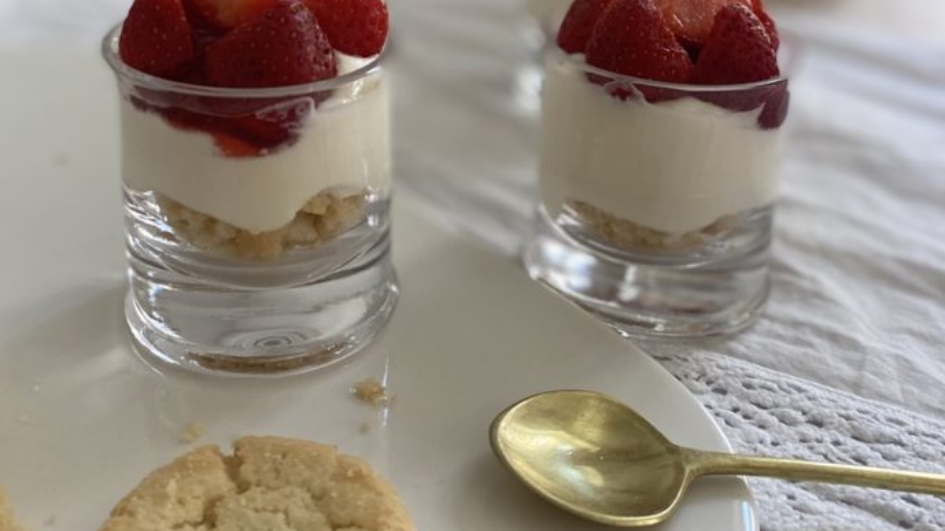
<question>Estimate the distance between the camera and the halved strawberry at 694,0. (Unit: mm) A rough figure will do.</question>
<answer>~492 mm.</answer>
<question>Depth of the dessert in glass at 254,165 from the viewer in mm? A rough figure will do.</question>
<answer>~453 mm.</answer>
<question>How far are the halved strawberry at 694,0 and the dessert in glass at 254,165 from each other in mm? A rough figure will do.</question>
<answer>~121 mm.</answer>
<question>Give me the range from the camera to the glass rim at 232,91. (Unit: mm) A rough figure will do.</question>
<answer>~447 mm.</answer>
<question>From the camera, how far is the sliced strawberry at 270,50 in mm? A rough figure will do.</question>
<answer>~449 mm.</answer>
